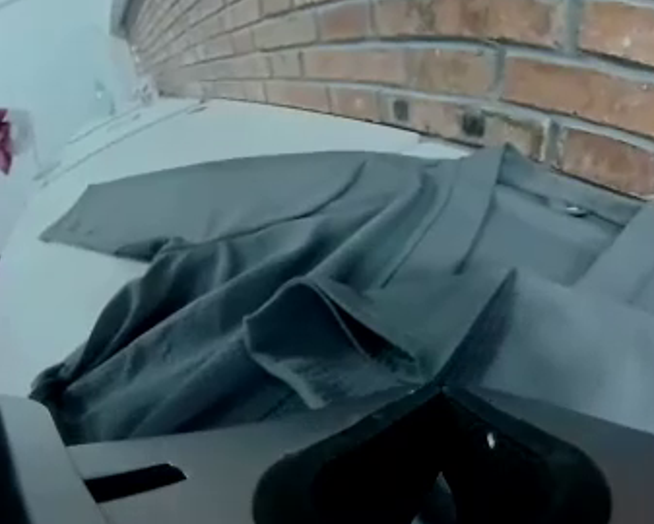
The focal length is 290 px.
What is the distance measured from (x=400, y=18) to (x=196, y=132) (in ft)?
1.581

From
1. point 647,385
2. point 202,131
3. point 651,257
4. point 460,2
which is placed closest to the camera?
point 647,385

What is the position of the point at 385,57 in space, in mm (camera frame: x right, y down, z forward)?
(56, -259, 321)

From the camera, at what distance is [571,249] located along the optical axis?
0.152 meters

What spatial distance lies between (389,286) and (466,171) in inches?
5.33

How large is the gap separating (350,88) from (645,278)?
43.5 cm

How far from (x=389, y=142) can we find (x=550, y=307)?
290mm

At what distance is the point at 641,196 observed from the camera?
157 millimetres

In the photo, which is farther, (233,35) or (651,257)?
(233,35)

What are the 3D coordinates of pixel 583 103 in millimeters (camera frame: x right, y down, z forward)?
(210, -143, 165)

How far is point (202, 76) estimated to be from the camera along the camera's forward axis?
91.1cm

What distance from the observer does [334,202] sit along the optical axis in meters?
0.261

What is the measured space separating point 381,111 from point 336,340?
1.115 ft

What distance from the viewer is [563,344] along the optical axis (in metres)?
0.109

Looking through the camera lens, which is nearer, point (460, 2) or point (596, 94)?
point (596, 94)

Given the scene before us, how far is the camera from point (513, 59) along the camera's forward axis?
0.648 ft

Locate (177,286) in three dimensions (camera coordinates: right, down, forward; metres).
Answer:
(-0.106, 0.017, 0.214)

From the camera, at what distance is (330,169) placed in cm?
29.7

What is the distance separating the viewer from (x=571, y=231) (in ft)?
0.529

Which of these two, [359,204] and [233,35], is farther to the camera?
[233,35]

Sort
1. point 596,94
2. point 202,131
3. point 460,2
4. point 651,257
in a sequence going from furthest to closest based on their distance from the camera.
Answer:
1. point 202,131
2. point 460,2
3. point 596,94
4. point 651,257

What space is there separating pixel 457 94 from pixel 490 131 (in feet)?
0.186

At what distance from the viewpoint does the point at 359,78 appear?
1.238 feet
